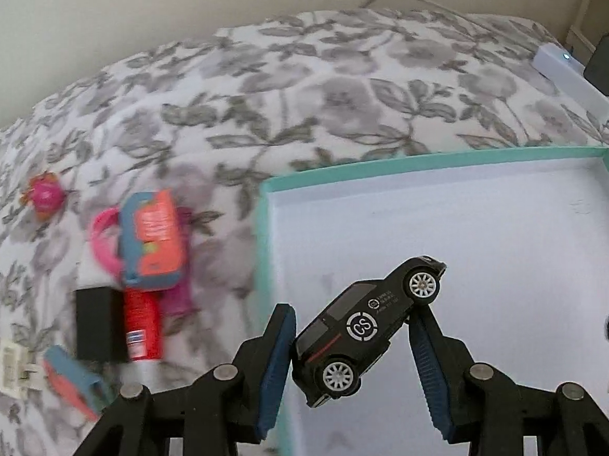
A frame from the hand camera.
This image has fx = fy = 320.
the black toy car width: 0.027 m.
depth reading for the black toy car: 0.106 m.
the floral bedspread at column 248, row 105 z-depth: 0.268 m.
